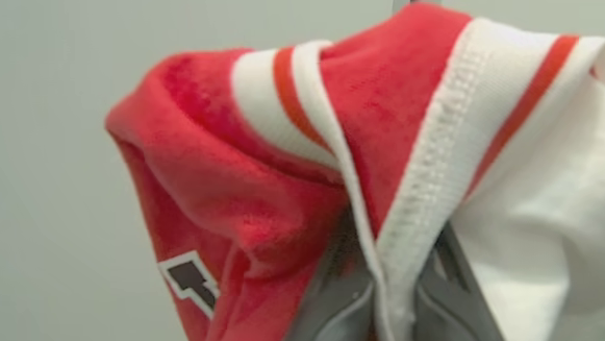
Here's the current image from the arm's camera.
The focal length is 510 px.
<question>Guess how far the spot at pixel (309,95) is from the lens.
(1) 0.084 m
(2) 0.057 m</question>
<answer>1</answer>
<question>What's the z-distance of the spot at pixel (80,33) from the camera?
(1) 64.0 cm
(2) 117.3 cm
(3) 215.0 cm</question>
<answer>1</answer>
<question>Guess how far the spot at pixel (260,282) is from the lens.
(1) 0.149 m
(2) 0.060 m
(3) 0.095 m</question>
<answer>3</answer>
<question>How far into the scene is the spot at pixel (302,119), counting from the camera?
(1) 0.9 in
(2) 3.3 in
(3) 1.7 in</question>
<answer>2</answer>
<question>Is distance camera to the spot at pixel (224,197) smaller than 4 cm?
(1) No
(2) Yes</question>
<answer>1</answer>
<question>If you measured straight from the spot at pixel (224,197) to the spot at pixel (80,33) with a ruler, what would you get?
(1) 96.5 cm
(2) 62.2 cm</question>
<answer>2</answer>
